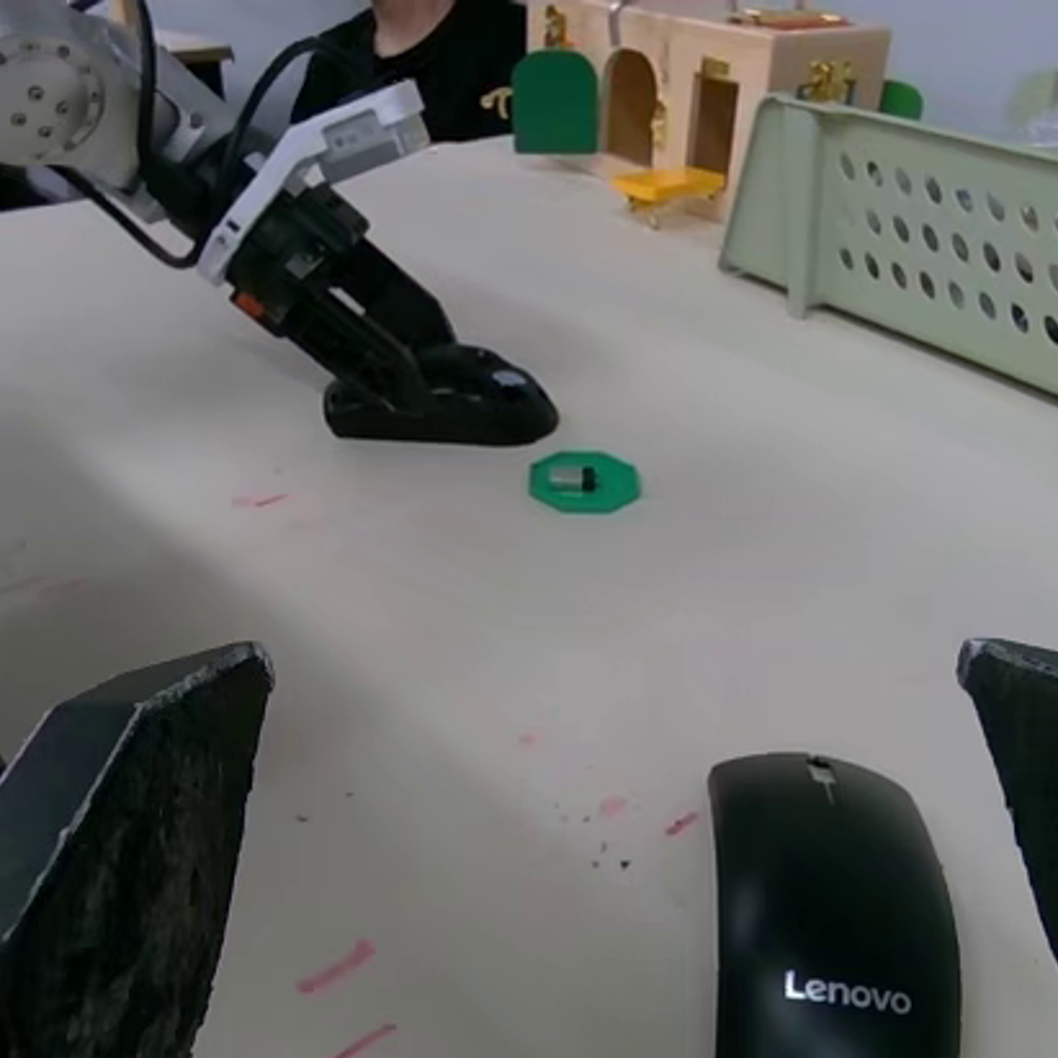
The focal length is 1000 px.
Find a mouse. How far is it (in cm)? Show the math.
Location: (837, 976)
Opposite edges: (719, 963), (959, 959)
Span in the image = √((959 - 719)² + (963 - 959)²) = 240 px
True span ≈ 5.3 cm
Distance = focal length · true span / span in the image = 1000 · 5.3 / 240 = 22.1 cm
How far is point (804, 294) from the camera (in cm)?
56.5
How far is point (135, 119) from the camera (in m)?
0.413
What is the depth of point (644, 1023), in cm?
22.8
